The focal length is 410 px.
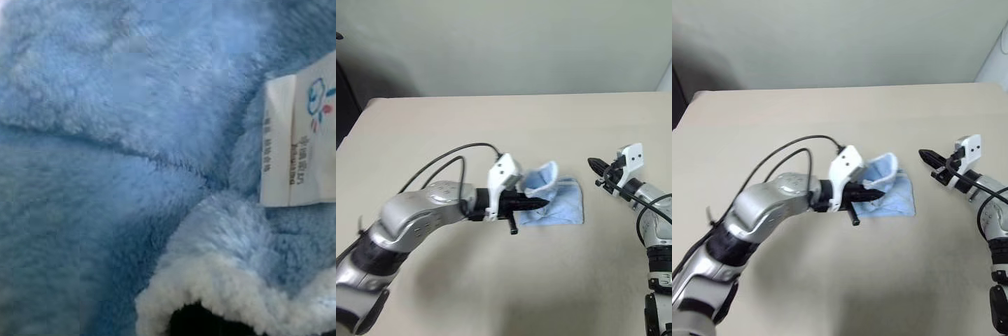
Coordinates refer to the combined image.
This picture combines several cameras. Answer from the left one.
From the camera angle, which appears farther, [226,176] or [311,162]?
[226,176]

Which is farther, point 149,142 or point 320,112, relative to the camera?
point 149,142

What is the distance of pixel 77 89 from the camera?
3.90 inches

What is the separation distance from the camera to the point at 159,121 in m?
0.102

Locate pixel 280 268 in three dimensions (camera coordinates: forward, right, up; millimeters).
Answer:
(65, 18, -16)

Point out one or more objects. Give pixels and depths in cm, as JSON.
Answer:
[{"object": "small white label", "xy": [310, 128], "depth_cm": 7.4}]

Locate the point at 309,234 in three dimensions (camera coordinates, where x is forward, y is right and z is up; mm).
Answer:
(66, 24, -11)

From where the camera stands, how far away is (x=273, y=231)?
2.85 inches

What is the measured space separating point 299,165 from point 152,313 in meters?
0.037

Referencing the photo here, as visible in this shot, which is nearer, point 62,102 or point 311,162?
point 311,162

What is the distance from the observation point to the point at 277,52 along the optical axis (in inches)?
3.73

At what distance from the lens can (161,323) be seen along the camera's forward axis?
64mm

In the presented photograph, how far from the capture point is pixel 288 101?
8.3cm

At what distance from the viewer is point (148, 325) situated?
0.216 feet

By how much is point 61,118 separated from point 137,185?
2.4 centimetres

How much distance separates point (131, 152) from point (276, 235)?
4.4cm

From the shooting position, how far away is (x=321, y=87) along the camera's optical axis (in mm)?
73

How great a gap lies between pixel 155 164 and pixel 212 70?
2.7 cm
